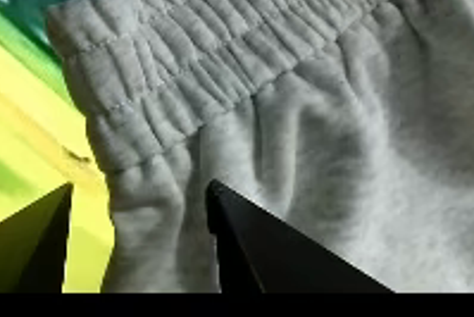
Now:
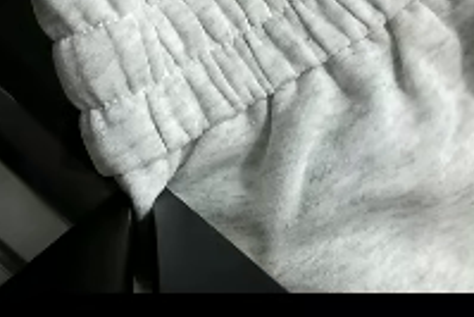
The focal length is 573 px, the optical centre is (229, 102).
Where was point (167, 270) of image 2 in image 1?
on the gripper
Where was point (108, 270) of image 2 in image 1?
on the gripper
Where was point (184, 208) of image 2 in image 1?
on the gripper
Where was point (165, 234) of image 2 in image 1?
on the gripper
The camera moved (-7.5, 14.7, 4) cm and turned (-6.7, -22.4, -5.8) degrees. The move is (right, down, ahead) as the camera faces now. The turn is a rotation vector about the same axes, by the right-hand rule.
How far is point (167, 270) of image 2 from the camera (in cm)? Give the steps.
Match in image 1: it moves with the camera, so can't triangulate
Estimated depth ≈ 11.0 cm
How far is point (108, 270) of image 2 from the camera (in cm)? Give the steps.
Match in image 1: it moves with the camera, so can't triangulate
Estimated depth ≈ 11.1 cm
